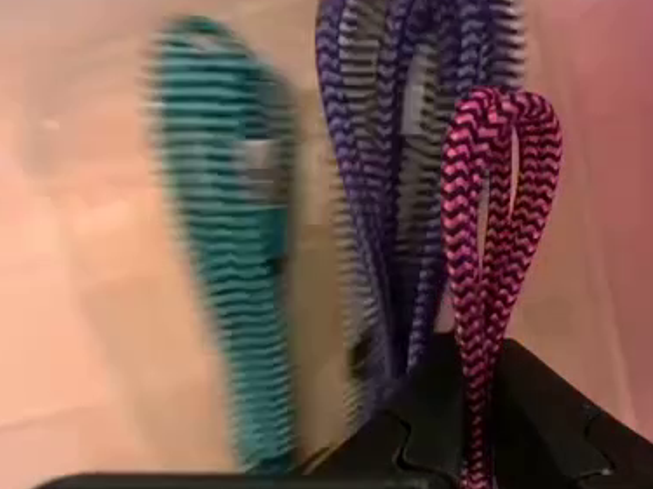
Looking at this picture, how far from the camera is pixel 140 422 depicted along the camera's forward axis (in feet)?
0.463

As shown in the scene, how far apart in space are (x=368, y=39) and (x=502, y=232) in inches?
1.72

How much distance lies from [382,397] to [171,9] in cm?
9.0

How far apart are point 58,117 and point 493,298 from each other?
9.8 cm

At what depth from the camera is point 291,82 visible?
0.121 metres

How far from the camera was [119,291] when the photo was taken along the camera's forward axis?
135mm

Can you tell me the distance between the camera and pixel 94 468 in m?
0.145

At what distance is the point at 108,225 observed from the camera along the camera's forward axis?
132mm

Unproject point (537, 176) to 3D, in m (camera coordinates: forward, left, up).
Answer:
(0.089, -0.035, 0.011)

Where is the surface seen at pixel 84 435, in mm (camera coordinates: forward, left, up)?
(144, 57, -46)

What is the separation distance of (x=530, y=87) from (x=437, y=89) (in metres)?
0.027

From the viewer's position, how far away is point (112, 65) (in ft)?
0.411

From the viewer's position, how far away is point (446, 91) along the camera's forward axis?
100 mm

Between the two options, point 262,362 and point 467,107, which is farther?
point 262,362

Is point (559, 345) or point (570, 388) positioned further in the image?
point (559, 345)

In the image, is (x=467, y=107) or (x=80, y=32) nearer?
(x=467, y=107)

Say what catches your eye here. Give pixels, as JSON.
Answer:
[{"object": "doubled strands", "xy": [476, 338]}]

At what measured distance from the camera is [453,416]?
0.231 feet
